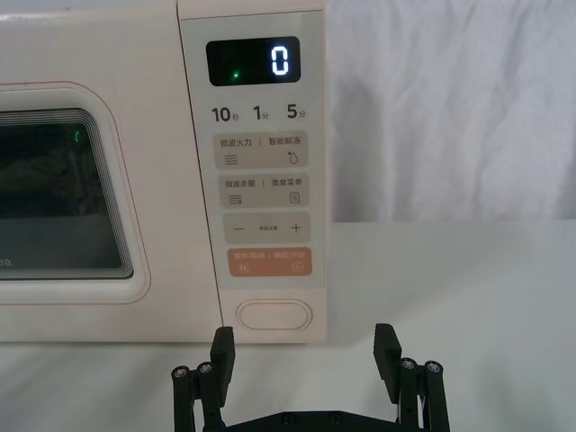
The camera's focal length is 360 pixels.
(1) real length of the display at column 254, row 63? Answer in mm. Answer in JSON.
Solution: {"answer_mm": 52}
